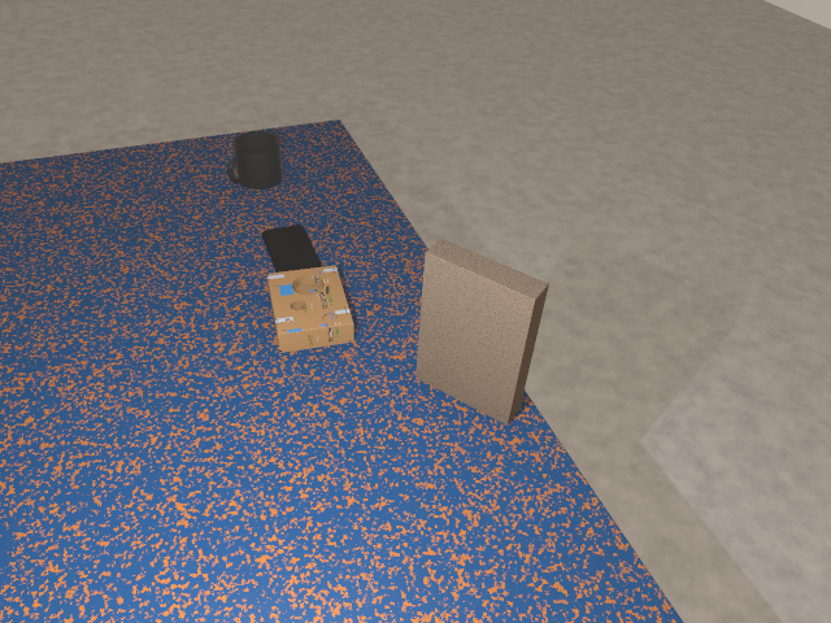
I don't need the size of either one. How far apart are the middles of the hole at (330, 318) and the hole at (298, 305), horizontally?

5.7 centimeters

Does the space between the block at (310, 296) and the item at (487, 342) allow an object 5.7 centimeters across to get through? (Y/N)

Y

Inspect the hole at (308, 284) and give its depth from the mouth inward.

1.9 centimeters

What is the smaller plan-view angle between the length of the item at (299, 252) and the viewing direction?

25°

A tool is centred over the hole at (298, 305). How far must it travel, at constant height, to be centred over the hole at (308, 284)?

5.1 centimeters

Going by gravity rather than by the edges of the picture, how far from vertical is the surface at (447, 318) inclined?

0°

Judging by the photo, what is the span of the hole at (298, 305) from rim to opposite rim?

2.3 centimeters

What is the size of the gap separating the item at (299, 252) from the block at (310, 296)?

0.9 centimeters

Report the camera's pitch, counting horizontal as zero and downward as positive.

41°

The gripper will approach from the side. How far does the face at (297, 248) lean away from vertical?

90°

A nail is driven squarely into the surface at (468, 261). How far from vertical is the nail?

1°

